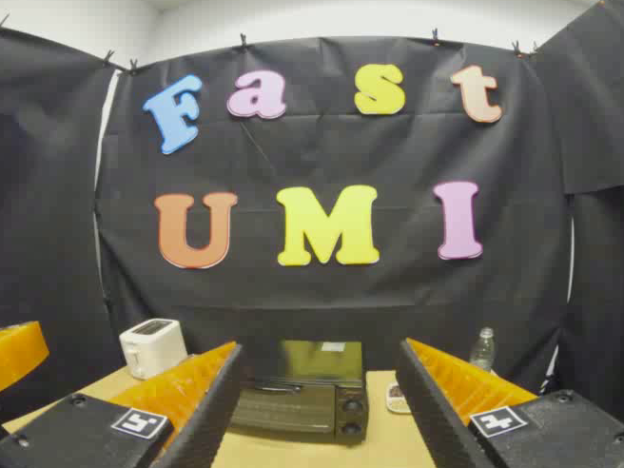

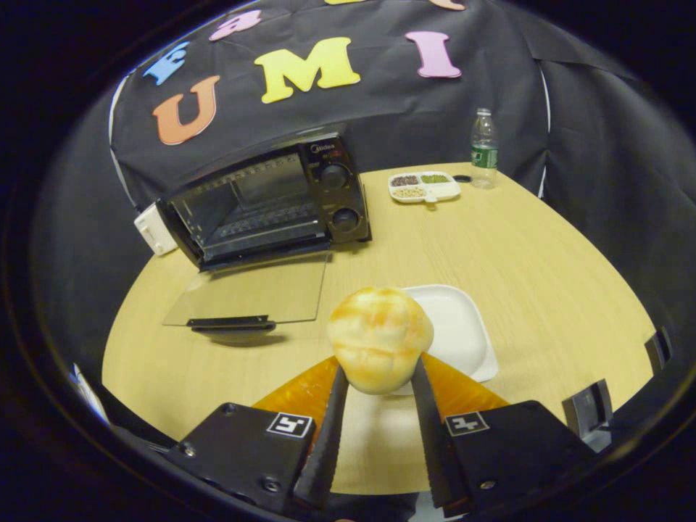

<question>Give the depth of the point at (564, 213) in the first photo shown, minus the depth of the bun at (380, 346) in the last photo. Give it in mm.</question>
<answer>734 millimeters</answer>
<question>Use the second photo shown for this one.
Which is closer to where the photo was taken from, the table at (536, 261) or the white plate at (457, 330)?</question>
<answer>the white plate</answer>
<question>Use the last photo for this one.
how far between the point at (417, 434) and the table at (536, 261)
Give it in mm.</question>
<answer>around 297 millimeters</answer>
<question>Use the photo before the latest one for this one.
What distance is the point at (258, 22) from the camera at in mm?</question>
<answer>around 1095 millimeters</answer>
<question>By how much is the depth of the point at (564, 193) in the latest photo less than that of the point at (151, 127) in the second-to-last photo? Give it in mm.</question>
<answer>399 millimeters</answer>
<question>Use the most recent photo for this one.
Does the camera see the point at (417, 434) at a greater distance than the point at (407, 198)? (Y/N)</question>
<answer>N</answer>
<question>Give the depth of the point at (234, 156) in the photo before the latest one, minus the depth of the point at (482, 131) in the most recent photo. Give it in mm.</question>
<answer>712 millimeters</answer>
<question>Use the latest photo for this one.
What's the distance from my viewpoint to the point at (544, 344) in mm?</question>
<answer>around 167 millimeters</answer>
